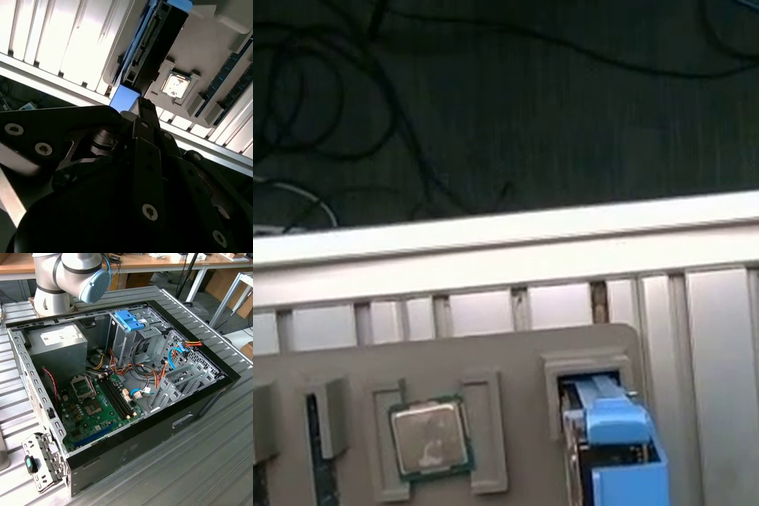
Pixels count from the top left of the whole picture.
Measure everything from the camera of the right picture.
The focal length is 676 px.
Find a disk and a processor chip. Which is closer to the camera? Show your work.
Disk: pixel (616, 445), depth ≈ 18.4 cm
Processor chip: pixel (431, 442), depth ≈ 32.2 cm
Compare the depths: 18.4 < 32.2
Closer: disk
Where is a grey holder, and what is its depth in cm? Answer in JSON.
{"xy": [522, 384], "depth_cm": 33.6}
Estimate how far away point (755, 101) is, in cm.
116.5
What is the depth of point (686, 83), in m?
1.16
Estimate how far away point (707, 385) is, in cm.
34.4
